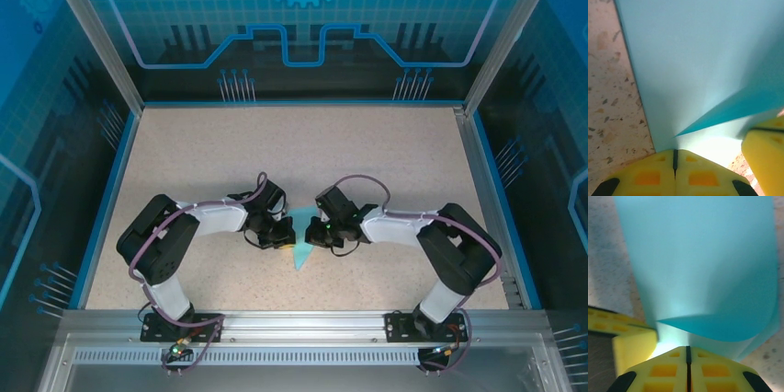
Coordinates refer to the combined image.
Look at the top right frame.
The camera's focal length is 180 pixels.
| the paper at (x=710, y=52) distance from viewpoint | 8 centimeters |
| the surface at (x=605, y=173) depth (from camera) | 7 centimeters |
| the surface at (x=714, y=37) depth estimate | 7 centimeters |
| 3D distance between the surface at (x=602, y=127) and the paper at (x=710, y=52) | 5 centimeters |
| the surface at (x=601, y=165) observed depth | 7 centimeters |
